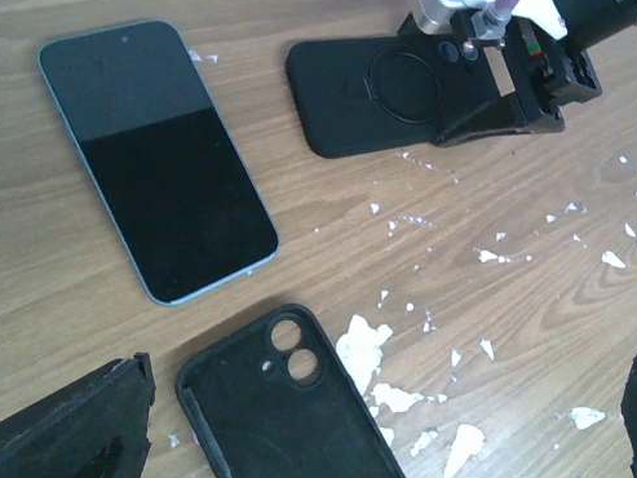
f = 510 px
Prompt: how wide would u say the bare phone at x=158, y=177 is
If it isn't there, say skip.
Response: 7.0 centimetres, roughly.

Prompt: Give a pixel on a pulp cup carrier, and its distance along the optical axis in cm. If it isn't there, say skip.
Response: skip

